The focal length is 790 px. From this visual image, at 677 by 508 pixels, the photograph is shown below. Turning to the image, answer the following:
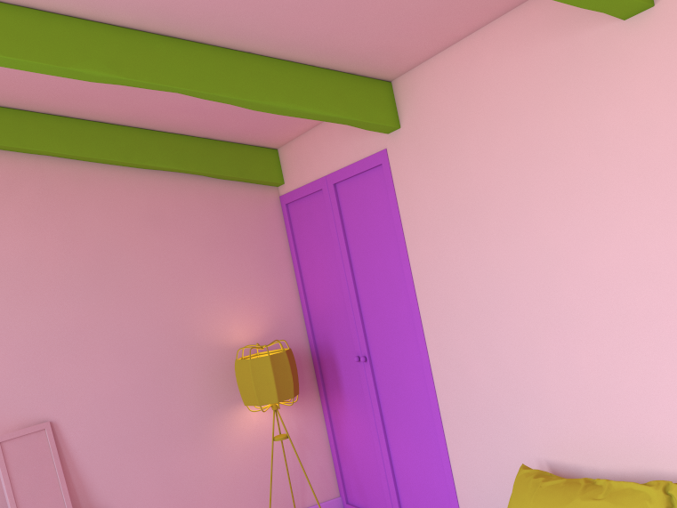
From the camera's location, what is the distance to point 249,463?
5.99 m

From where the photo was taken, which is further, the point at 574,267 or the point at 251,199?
the point at 251,199

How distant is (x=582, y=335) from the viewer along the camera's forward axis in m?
3.70

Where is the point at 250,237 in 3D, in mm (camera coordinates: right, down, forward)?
(-695, -133, 6194)

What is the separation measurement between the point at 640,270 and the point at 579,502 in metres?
1.01

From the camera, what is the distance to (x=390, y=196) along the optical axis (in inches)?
193

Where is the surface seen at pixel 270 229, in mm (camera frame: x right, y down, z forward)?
(-540, -198, 6283)

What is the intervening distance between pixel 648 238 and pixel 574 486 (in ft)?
3.71

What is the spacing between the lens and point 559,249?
3.74m

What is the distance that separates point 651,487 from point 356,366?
2774 mm

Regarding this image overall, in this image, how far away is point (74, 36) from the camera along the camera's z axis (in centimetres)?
388

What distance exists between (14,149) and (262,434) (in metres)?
2.78

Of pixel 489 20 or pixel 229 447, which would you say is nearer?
pixel 489 20

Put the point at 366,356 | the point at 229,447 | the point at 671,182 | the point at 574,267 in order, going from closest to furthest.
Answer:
the point at 671,182 → the point at 574,267 → the point at 366,356 → the point at 229,447

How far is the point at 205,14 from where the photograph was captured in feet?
12.6

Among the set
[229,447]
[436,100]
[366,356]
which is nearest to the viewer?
[436,100]

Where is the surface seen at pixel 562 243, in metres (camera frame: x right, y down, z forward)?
(1.03, -0.05, 3.71)

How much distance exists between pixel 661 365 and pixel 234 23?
2531 mm

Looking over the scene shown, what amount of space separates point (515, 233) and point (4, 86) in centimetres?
328

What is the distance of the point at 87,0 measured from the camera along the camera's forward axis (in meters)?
3.71

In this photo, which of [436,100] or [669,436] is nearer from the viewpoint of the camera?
[669,436]

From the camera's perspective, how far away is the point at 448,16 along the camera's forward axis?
12.6 feet

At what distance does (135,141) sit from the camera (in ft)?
18.8
